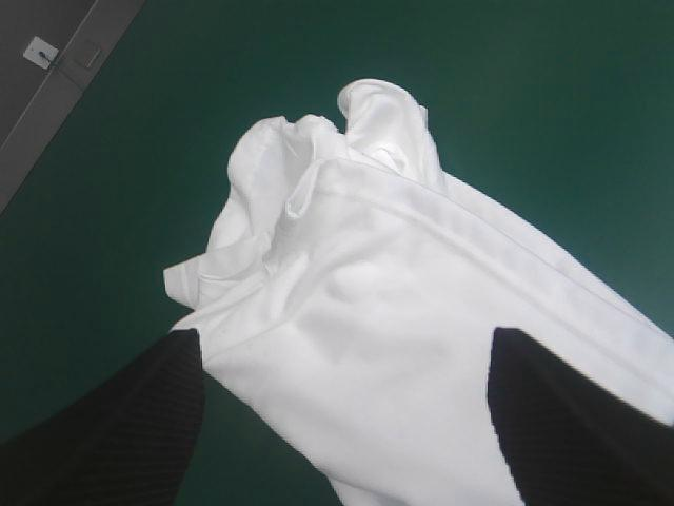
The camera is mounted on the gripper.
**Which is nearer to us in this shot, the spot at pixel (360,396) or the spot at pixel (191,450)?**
the spot at pixel (191,450)

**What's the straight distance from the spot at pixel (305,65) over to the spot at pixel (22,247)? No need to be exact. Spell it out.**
three hundred forty-four millimetres

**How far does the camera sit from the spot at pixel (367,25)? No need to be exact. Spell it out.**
four hundred one millimetres

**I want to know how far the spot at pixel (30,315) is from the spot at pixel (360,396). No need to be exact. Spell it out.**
three hundred sixty-eight millimetres

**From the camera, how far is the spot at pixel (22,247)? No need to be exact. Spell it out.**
five hundred twenty-seven millimetres

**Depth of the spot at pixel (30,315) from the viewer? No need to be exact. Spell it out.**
four hundred eighty-eight millimetres

